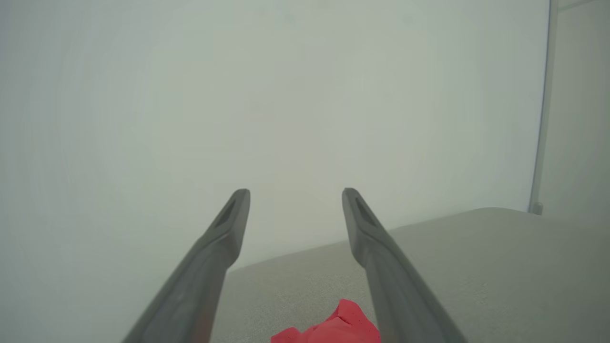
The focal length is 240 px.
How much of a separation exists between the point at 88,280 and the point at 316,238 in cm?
56.3

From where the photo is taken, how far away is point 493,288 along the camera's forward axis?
0.42 meters

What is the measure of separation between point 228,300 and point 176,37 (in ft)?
1.70

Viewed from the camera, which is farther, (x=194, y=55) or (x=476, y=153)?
(x=476, y=153)

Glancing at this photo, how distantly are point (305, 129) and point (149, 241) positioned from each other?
1.523 ft

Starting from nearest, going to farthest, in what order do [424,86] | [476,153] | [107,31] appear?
1. [107,31]
2. [424,86]
3. [476,153]

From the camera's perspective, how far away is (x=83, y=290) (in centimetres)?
50.4

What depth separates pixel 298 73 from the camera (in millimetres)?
560

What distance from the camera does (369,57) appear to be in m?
0.61

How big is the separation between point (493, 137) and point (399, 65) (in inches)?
21.47

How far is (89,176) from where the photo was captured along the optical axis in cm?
46.2

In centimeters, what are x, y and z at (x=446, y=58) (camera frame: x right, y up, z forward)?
(43.6, 40.4, 70.4)

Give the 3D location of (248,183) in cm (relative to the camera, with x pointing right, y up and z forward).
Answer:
(-14.5, 1.5, 58.5)

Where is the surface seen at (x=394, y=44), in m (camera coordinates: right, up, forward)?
(0.244, 0.398, 0.627)

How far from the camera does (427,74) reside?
69.7 cm

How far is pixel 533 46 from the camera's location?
841mm

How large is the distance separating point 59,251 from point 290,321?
525mm

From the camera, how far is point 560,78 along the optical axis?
32.54 inches

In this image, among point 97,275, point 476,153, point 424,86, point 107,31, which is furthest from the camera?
point 476,153

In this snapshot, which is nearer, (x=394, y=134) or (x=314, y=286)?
(x=314, y=286)

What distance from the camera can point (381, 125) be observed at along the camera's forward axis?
68.4cm

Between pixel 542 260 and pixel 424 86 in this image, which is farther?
pixel 424 86

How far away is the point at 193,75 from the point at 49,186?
0.37 metres
